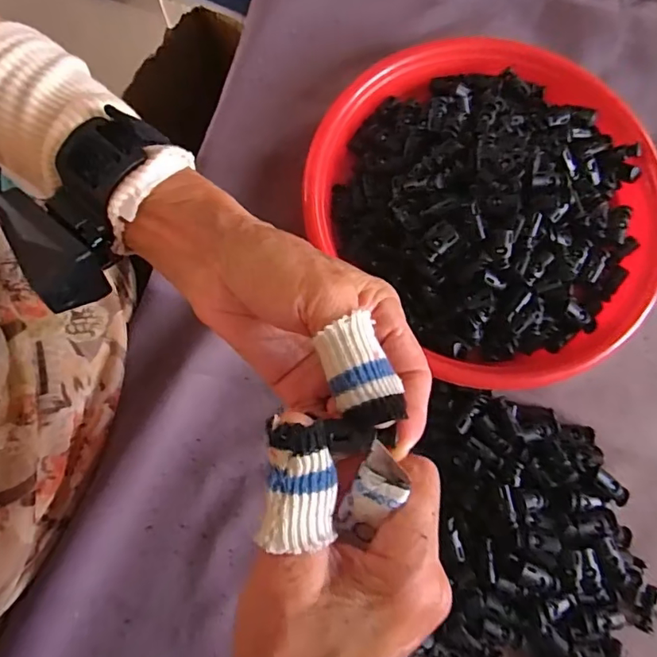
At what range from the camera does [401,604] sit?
0.18 metres

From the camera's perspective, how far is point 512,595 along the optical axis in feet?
1.04

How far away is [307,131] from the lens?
37.1 cm

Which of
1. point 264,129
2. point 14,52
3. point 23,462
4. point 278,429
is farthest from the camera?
point 264,129

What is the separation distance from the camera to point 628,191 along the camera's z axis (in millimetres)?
363

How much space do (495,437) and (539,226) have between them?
0.14 m

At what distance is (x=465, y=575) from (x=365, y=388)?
19.6 centimetres

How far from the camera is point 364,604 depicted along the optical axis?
0.577 feet

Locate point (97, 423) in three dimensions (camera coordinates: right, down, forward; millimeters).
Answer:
(-148, 59, 327)

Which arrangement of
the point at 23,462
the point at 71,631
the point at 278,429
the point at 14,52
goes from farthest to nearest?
the point at 71,631, the point at 23,462, the point at 14,52, the point at 278,429

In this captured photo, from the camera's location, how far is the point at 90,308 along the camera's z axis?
33.6 cm

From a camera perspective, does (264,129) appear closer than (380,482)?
No

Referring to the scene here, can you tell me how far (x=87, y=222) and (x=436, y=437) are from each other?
0.24 meters

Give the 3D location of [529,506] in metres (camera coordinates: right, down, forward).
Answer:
(0.125, 0.109, 0.322)

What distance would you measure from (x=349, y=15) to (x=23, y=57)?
0.848ft

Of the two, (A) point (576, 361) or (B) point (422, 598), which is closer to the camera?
(B) point (422, 598)

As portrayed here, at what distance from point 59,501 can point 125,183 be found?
20.6cm

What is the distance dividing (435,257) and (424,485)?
17.6 centimetres

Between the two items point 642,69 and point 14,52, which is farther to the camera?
point 642,69

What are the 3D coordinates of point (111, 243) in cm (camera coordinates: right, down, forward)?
(-11.1, -4.4, 25.3)

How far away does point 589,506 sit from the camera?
32.9 centimetres

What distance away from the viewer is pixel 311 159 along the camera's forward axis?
13.61 inches

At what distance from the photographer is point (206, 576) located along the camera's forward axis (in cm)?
33.4
